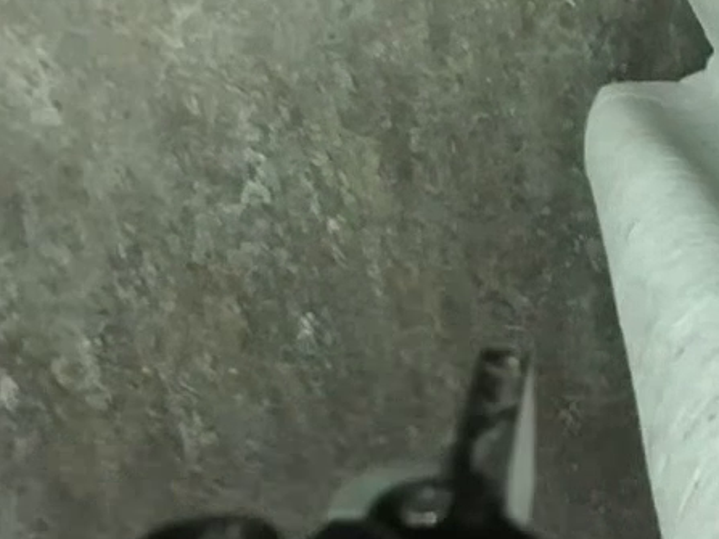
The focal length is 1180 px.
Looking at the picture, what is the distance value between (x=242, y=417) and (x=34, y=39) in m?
0.499

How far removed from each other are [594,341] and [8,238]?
2.284ft

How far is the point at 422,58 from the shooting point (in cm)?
134.1

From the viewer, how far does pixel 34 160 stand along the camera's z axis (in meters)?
1.460

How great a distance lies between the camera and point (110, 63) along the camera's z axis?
140.7 cm

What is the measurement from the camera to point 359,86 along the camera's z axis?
136.3cm

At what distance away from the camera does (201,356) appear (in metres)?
1.503

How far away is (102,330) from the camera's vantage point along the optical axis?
1.516m

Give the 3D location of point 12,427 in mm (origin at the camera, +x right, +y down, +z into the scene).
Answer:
(-412, 192, 1580)

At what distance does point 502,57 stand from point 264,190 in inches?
12.53

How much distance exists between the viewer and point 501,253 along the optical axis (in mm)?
1397

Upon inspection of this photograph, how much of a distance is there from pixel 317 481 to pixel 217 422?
0.468ft

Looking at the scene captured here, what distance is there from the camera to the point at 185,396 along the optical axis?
5.004 feet

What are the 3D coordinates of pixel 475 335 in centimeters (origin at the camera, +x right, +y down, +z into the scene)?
(14.1, 8.0, 143.6)

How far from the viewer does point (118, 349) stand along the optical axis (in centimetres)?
152.2

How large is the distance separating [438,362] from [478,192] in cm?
22.1

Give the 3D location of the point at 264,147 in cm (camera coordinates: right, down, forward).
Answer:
(-10.3, -14.1, 140.6)
